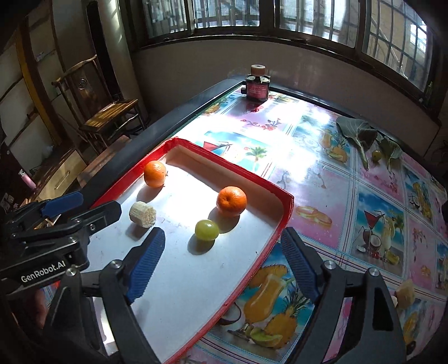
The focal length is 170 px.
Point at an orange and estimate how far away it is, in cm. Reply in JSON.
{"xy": [232, 200], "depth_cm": 18.6}
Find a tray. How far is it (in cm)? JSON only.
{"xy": [196, 281], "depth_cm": 16.1}
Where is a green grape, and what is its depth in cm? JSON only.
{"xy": [206, 230], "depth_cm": 17.6}
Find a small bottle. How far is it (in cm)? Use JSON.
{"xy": [257, 81], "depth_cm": 34.5}
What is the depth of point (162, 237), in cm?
11.0
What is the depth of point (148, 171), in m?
0.217
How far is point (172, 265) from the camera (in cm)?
17.2
